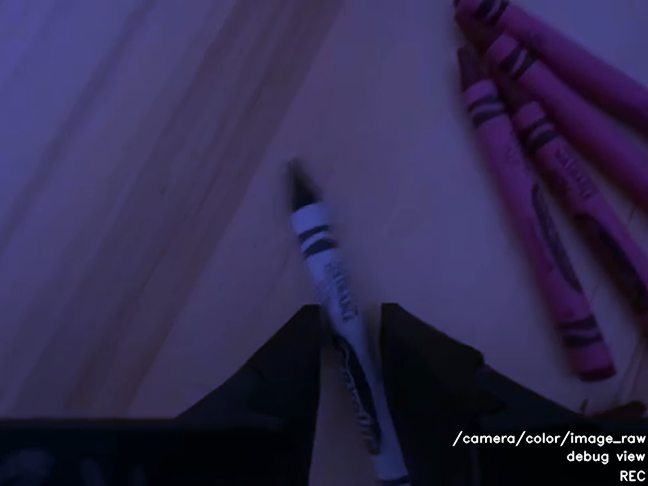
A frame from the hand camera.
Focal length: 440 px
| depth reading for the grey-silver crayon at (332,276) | 10.3 centimeters |
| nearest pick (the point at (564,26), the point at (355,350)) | The point at (355,350) |
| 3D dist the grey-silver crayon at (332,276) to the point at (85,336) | 6.0 centimeters |
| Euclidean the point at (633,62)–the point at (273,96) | 9.9 centimeters |
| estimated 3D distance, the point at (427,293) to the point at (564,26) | 8.4 centimeters |
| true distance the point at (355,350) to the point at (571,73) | 9.2 centimeters |
